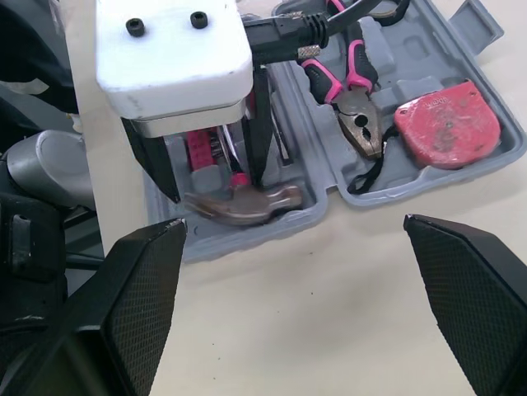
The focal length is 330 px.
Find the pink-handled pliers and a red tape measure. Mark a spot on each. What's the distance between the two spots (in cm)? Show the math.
Pink-handled pliers: pixel (354, 91), depth ≈ 23.5 cm
Red tape measure: pixel (449, 124), depth ≈ 21.2 cm
Difference across the image ≈ 6.3 cm
Depth difference = 23.5 - 21.2 = 2.3 cm
Distance = sqrt(difference across the image^2 + depth difference^2) = sqrt(6.3^2 + 2.3^2) = 6.7 cm
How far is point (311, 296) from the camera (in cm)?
20.4
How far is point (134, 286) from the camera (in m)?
0.063
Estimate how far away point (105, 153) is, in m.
0.271
